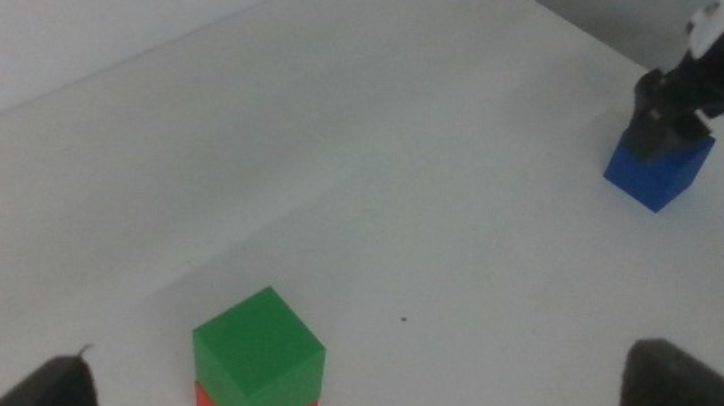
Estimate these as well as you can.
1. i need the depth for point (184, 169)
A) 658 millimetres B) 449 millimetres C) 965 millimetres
A
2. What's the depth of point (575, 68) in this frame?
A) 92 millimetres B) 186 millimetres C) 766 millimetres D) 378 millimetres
C
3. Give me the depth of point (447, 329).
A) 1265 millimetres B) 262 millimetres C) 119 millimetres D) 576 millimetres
D
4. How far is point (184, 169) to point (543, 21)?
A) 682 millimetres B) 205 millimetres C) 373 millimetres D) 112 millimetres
C
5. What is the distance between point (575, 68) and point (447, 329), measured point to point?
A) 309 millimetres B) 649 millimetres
A
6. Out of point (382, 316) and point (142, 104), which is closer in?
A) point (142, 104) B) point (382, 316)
B
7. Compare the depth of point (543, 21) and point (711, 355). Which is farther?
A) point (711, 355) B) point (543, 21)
B
